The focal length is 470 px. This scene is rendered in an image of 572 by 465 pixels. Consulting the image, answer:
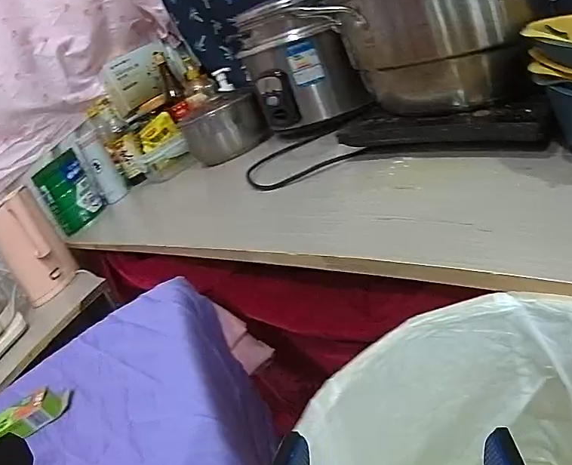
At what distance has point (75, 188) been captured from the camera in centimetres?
105.3

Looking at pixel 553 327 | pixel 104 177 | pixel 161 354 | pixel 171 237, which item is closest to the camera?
pixel 553 327

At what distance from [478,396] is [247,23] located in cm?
71.5

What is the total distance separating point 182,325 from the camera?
511mm

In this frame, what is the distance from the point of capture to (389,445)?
0.308 meters

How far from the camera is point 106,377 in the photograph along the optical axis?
48.5 centimetres

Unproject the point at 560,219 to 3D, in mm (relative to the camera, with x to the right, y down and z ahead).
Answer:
(217, -18, 332)

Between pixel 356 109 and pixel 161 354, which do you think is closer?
pixel 161 354

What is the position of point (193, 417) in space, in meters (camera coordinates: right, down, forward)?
(-0.083, 0.150, 0.370)

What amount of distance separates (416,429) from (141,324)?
0.364 m

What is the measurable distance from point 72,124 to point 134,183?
0.888 feet

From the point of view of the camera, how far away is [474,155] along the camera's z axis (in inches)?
19.63

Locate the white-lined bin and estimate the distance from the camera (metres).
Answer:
[545, 350], 0.284 metres

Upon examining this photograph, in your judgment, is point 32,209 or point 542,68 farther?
point 32,209

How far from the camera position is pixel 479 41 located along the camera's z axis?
45.7cm

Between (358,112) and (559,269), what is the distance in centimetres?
57.2

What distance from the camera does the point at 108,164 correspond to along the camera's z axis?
1109 mm

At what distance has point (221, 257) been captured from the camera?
22.02 inches
